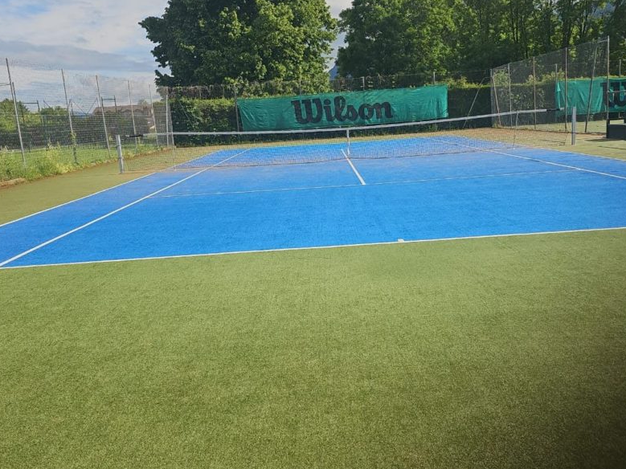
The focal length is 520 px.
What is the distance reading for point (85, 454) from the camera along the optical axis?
105 inches

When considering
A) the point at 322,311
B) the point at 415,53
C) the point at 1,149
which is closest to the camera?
the point at 322,311

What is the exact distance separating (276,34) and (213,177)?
22502 mm

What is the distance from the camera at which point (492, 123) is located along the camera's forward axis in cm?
2957

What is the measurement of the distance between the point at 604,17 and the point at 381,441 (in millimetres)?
52216

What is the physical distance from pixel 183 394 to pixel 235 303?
1556 mm

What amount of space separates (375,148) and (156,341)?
17842mm

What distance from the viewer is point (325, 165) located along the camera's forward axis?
16029 mm

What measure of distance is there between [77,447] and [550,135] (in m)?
22.3

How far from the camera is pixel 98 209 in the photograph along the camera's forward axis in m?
10.6

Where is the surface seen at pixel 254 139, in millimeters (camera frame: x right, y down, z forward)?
(-3249, -5348, 29546)

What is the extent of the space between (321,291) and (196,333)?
1.27m

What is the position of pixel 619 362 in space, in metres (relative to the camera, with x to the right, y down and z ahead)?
(1.92, 0.80, 3.11)

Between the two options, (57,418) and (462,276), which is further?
(462,276)

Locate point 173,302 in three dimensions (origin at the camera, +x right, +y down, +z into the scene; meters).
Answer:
(-1.28, 0.63, 4.87)

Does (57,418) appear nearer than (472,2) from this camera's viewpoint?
Yes

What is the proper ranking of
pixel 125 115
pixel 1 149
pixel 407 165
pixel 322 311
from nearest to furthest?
pixel 322 311 → pixel 407 165 → pixel 1 149 → pixel 125 115

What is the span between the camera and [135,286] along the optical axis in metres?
5.41

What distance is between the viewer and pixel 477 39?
1813 inches

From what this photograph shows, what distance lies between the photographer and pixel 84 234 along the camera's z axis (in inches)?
324

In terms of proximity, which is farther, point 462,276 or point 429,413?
point 462,276

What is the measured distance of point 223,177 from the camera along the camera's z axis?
582 inches

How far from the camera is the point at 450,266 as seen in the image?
5286 millimetres
